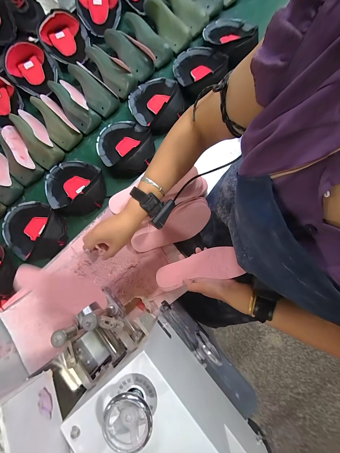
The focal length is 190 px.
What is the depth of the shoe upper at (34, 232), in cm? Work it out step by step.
Endpoints: (2, 232), (67, 232)
True size ≈ 22.1 cm
Size in pixels = 67 - 2 = 65 px
Depth = focal length * true size / size in pixels = 190 * 22.1 / 65 = 64.6 cm
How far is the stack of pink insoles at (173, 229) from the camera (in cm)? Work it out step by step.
Endpoints: (131, 245), (209, 209)
True size ≈ 25.4 cm
Size in pixels = sqrt((209 - 131)^2 + (245 - 209)^2) = 86 px
Depth = focal length * true size / size in pixels = 190 * 25.4 / 86 = 56.1 cm
